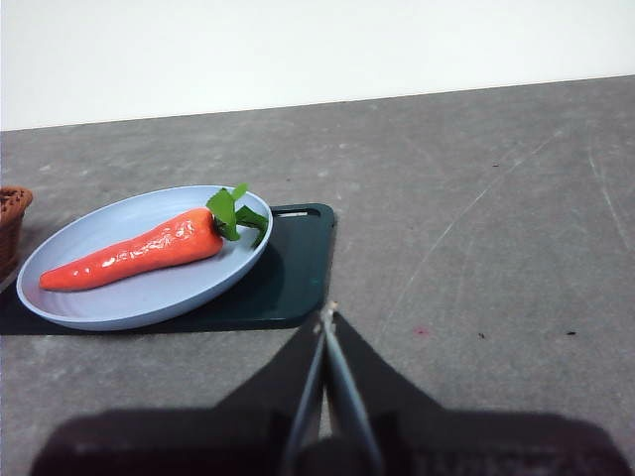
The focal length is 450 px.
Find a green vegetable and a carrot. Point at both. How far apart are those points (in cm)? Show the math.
Green vegetable: at (221, 203), depth ≈ 33.7 cm
Carrot: at (190, 237), depth ≈ 34.6 cm
Gap across the image ≈ 3.6 cm
Depth gap = 34.6 - 33.7 = 0.9 cm
Straight-line distance = √(gap across the image² + depth gap²) = √(3.6² + 0.9²) = 3.7 cm
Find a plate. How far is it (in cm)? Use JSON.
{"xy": [153, 297], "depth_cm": 33.7}
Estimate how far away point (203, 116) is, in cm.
74.7
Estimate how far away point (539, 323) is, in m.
0.279
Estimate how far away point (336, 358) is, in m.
0.104
